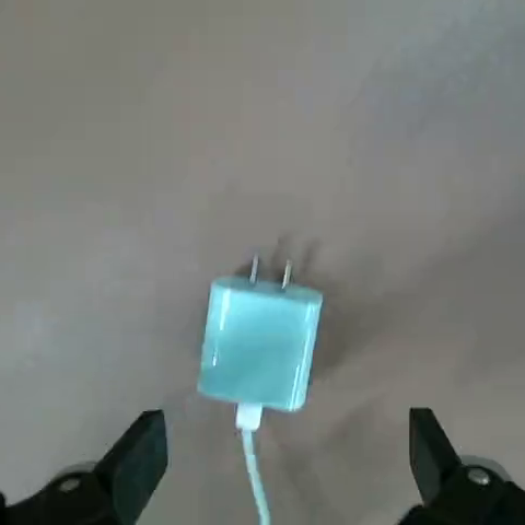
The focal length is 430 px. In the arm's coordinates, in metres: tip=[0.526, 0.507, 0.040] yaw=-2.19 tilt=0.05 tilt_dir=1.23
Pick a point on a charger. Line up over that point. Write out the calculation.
Charger: pixel (260, 334)
Going straight down, the gripper lands at: (292, 407)
Gap right in the image: about -0.011 m
Gap up in the image: about 0.029 m
Image right, in the arm's axes = (cos(yaw), sin(yaw)) = (cos(-2.19), sin(-2.19)) = (-0.580, -0.814)
Image up, in the arm's axes = (-sin(yaw), cos(yaw)) = (0.814, -0.580)
Move = gap right * image right + gap up * image up = -0.011 * (-0.580, -0.814) + 0.029 * (0.814, -0.580) = (0.030, -0.008) m
Goal = tip + move = (0.526, 0.507) + (0.030, -0.008) = (0.556, 0.499) m
Distance to move = sqrt(0.030^2 + (-0.008)^2) = 0.031 m
Lined up already (within 0.02 m)? 0.031 >= 0.02, so no
